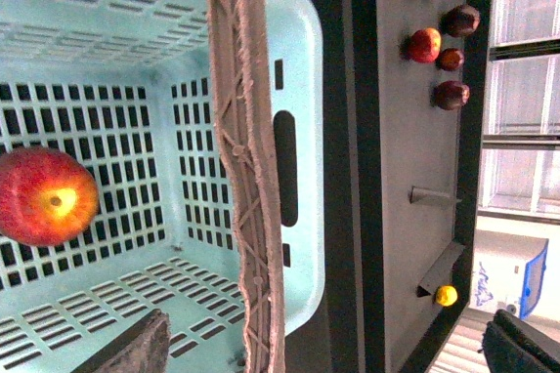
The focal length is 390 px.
Looking down the gripper's axis, the fingertips are behind the orange-red oval fruit at [39, 195] by 195 mm.
To line the gripper up with the orange-red oval fruit at [39, 195], it needs to move 199 mm left.
